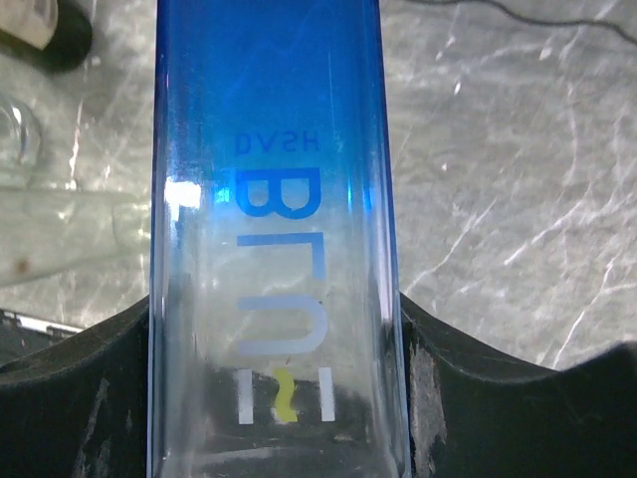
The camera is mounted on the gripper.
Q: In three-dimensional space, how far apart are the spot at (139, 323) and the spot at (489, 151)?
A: 13.5 inches.
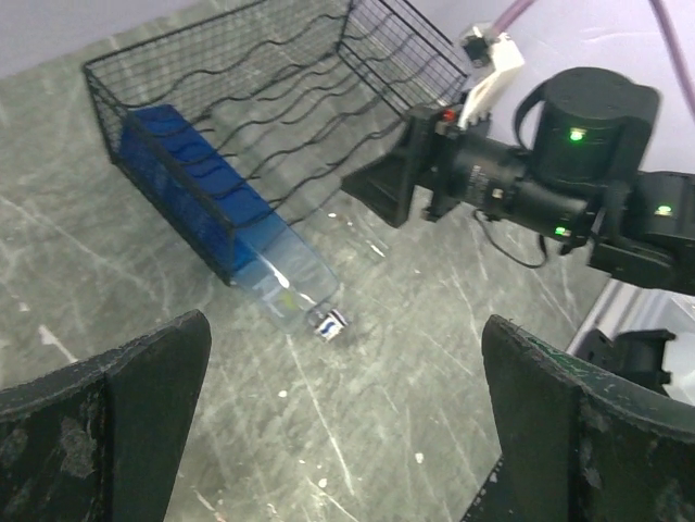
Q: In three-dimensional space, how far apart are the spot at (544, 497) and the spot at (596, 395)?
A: 1.2 inches.
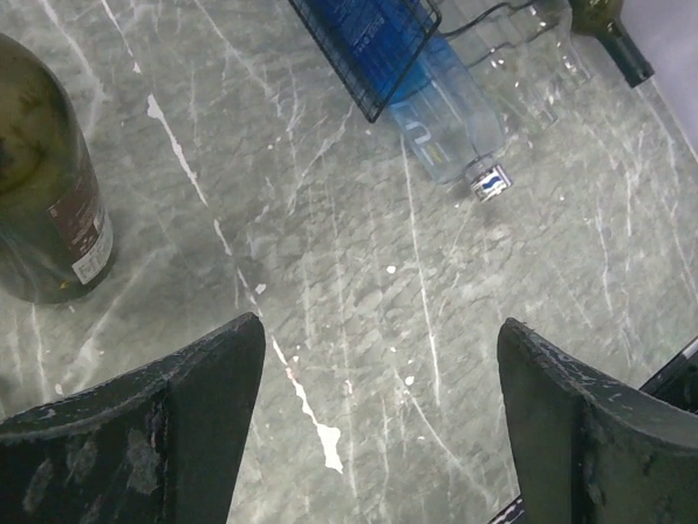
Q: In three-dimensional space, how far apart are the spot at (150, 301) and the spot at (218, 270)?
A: 2.0 inches.
